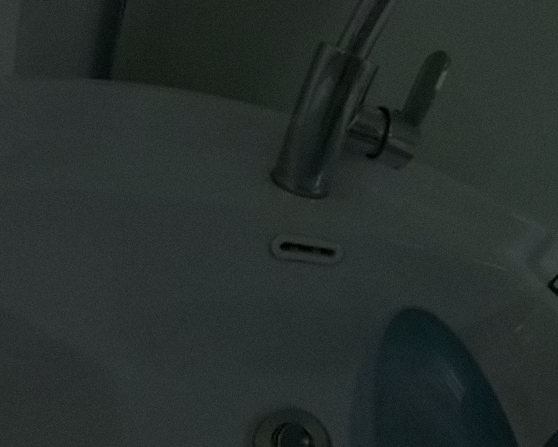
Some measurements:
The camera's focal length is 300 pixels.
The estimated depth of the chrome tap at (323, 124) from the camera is 22.6 cm.
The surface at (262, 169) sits 26.4 cm from the camera.
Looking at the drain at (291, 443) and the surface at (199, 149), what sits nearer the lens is the drain at (291, 443).
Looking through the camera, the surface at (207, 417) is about 20.7 cm away.
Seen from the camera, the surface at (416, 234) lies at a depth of 25.2 cm.
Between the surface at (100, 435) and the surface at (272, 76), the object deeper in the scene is the surface at (272, 76).
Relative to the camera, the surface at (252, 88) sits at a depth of 41.5 cm.
